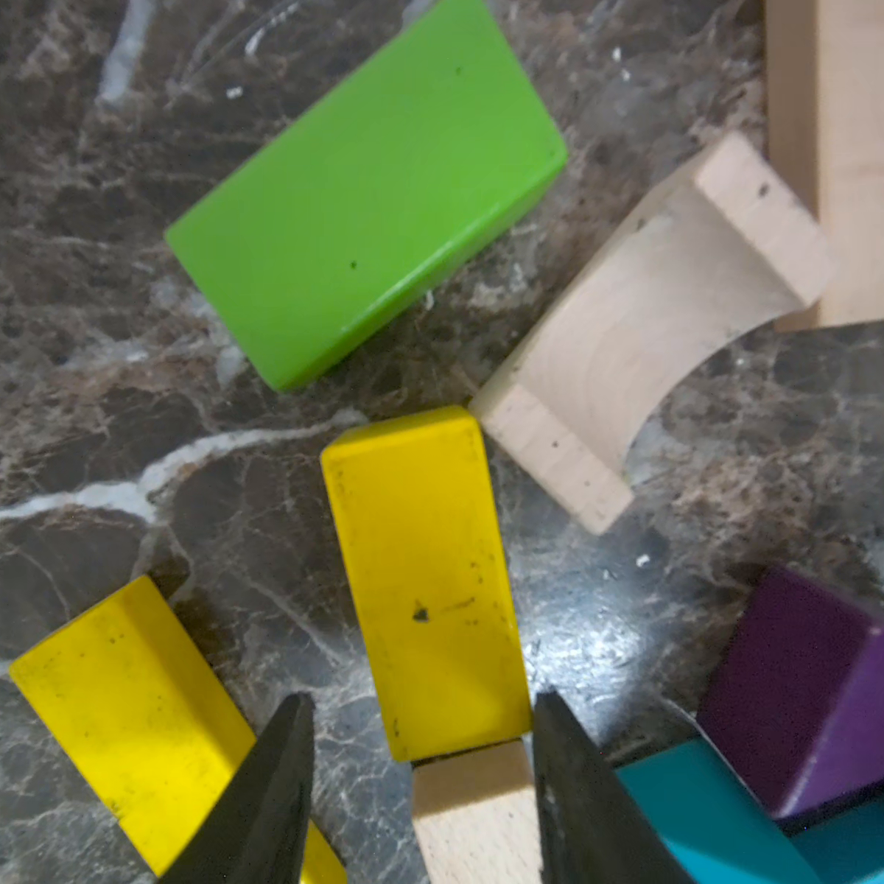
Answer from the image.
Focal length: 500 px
If paint floods the photo upward from the bottom, does the short yellow block at column 406, row 471 stay clear of it longer than the green block at column 425, row 155?
No.
If someone viewed this photo upside down, would the green block at column 425, row 155 look higher than the short yellow block at column 406, row 471 to them?
No.
